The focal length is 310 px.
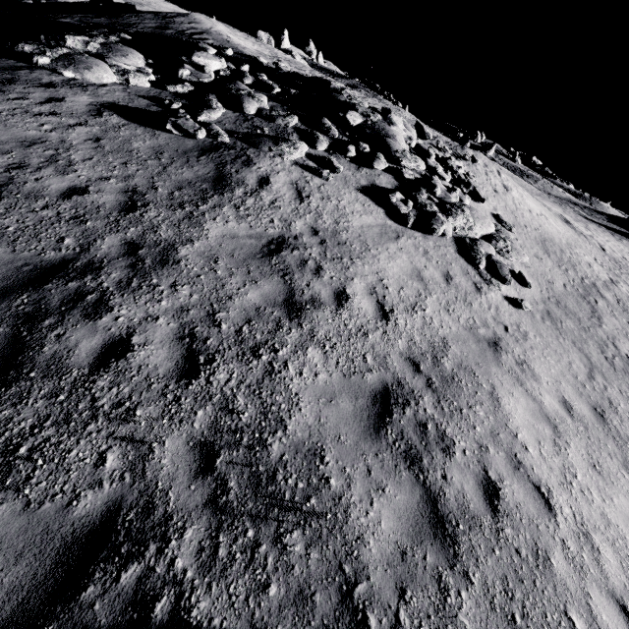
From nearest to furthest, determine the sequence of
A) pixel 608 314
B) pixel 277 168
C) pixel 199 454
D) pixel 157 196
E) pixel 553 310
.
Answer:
pixel 199 454 < pixel 157 196 < pixel 277 168 < pixel 553 310 < pixel 608 314

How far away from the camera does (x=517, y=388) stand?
22.6 feet

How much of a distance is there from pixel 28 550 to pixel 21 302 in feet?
10.9

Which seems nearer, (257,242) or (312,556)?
(312,556)

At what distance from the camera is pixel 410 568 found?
362 cm

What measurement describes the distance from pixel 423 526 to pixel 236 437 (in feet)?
8.66

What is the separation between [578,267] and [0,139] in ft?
68.3

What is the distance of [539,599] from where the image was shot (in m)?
3.84

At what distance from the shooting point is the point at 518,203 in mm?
16828

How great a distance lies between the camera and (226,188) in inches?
310

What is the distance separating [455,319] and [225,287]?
567 centimetres

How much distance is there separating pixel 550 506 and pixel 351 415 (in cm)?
342

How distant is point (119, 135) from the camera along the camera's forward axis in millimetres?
8148

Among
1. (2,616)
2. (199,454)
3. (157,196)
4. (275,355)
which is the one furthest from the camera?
(157,196)

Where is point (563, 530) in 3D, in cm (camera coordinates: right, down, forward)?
(371, 321, 468)

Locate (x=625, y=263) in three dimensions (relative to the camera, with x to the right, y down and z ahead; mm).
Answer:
(22362, -3639, 22609)

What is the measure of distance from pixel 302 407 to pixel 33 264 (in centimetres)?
488

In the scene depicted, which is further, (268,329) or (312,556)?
(268,329)

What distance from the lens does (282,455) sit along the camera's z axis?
4113 millimetres

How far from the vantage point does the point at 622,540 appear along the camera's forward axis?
5.07 metres

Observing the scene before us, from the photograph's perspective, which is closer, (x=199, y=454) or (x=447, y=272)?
(x=199, y=454)

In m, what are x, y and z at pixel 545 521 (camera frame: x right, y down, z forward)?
(3.42, 3.06, 4.65)

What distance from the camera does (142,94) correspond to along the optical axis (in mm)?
9930
